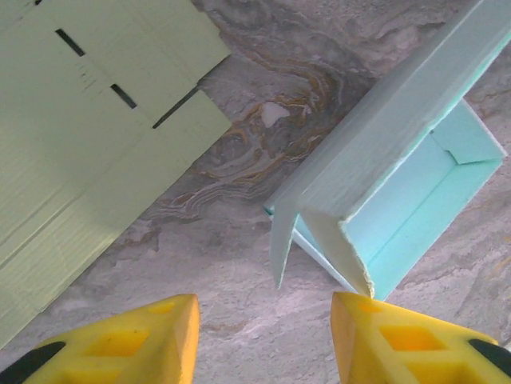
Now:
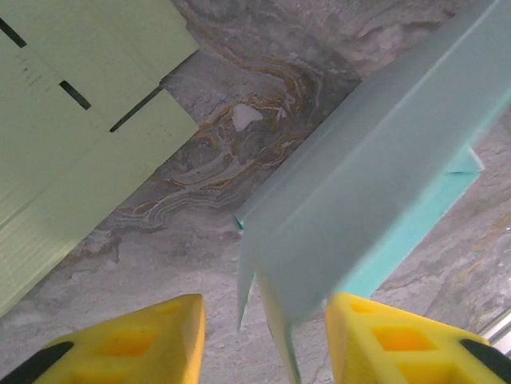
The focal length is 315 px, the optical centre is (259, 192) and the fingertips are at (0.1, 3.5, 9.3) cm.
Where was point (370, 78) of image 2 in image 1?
[387, 75]
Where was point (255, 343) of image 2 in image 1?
[288, 335]
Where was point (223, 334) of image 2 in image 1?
[256, 324]
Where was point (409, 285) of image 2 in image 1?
[440, 278]
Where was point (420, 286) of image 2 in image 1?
[452, 280]
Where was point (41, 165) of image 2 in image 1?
[92, 159]
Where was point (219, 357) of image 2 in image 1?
[253, 348]
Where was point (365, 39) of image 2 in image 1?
[382, 41]
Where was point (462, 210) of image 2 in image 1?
[490, 202]
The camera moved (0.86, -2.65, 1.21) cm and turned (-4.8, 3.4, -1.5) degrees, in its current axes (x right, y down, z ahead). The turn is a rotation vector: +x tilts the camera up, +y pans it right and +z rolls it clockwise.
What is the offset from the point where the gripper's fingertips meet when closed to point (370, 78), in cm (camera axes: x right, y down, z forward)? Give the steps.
In image 1: (387, 75)
Lens distortion: small
Corrected for the turn = (387, 75) rotated by (4.8, -3.4, 1.5) degrees = (373, 50)
Shift in y = 50 − 78 = -28 px
Pixels from centre = 50 − 192 = -142 px
Depth = (focal length × move down − pixels from centre × move ahead) / shift = (315 × (-2.65) − (-142) × 1.21) / (-28) = (-834.75 − (-171.82)) / (-28) = -662.93 / (-28) = 23.7 cm
Right of the camera = (x − centre x) × depth / focal length = (370 − 259) × 23.7 / 315 = 8.4 cm
Down from the camera = (y − centre y) × depth / focal length = (78 − 192) × 23.7 / 315 = -8.6 cm
From the fingertips = (right, down, depth) − fingertips = (8.4, -8.6, 23.7) − (0.1, 3.5, 9.3) = (8.3, -12.1, 14.4) cm
If I closed now, would that point be between the fingertips? no
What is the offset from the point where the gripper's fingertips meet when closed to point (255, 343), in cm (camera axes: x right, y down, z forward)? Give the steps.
In image 1: (288, 335)
Lens distortion: small
Corrected for the turn = (288, 335) rotated by (4.8, -3.4, 1.5) degrees = (265, 304)
Shift in y = 304 − 343 = -39 px
Pixels from centre = 304 − 192 = 112 px
Depth = (focal length × move down − pixels from centre × move ahead) / shift = (315 × (-2.65) − 112 × 1.21) / (-39) = (-834.75 − 135.52) / (-39) = -970.27 / (-39) = 24.9 cm
Right of the camera = (x − centre x) × depth / focal length = (255 − 259) × 24.9 / 315 = -0.3 cm
Down from the camera = (y − centre y) × depth / focal length = (343 − 192) × 24.9 / 315 = 11.9 cm
From the fingertips = (right, down, depth) − fingertips = (-0.3, 11.9, 24.9) − (0.1, 3.5, 9.3) = (-0.4, 8.4, 15.6) cm
If I closed now, would that point be between the fingertips? no
